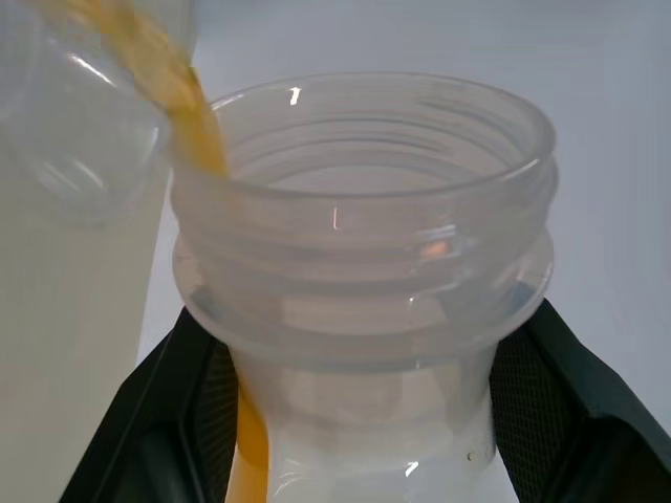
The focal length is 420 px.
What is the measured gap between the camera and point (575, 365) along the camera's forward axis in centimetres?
6.4

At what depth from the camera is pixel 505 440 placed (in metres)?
0.07

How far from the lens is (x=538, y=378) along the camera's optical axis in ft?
0.21

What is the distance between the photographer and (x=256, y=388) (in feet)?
0.25

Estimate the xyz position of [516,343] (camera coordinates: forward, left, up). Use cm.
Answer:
(7.0, -3.2, -1.6)

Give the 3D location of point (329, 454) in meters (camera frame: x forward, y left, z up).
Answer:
(0.081, 0.000, -0.040)

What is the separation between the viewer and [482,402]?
80 mm

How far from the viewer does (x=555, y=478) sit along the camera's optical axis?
0.06 metres

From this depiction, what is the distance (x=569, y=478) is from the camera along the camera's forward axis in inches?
2.39

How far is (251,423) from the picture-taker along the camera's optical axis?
80 mm

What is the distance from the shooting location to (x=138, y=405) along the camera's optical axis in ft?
0.20

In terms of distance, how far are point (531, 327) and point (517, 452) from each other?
0.90 inches

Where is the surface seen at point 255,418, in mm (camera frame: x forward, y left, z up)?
(79, 14, -32)
